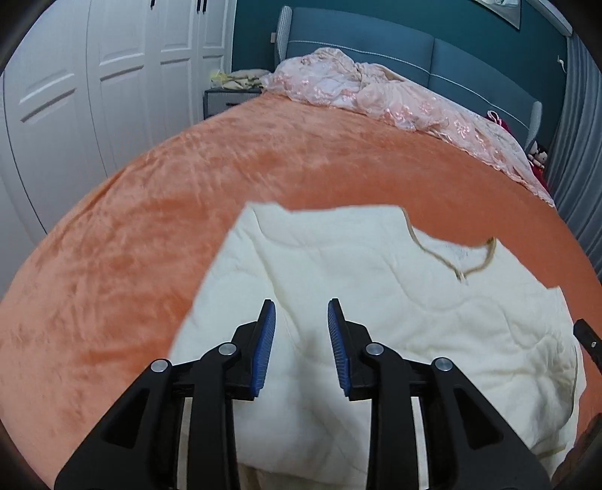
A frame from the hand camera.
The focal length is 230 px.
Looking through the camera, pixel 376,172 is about 44 centimeters away.
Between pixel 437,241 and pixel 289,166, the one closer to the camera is pixel 437,241.
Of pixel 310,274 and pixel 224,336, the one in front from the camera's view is pixel 224,336.
